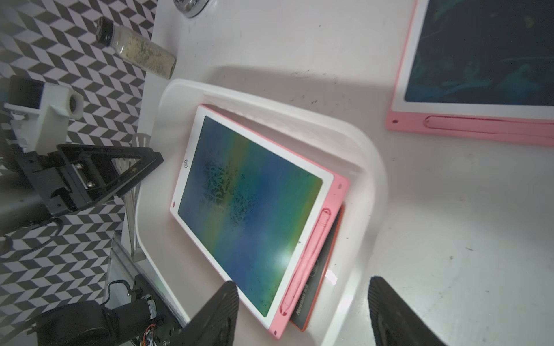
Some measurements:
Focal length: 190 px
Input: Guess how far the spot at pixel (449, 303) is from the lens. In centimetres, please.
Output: 15.4
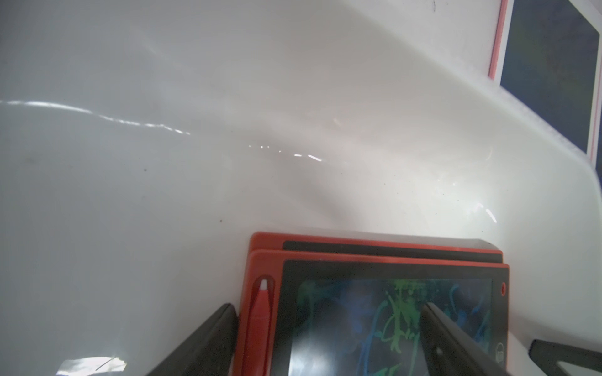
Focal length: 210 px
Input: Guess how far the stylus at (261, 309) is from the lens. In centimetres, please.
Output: 9.3
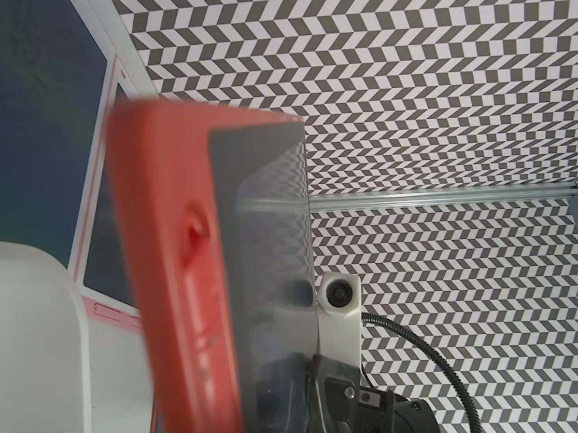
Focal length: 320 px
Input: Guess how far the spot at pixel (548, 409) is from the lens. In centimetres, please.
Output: 73.7
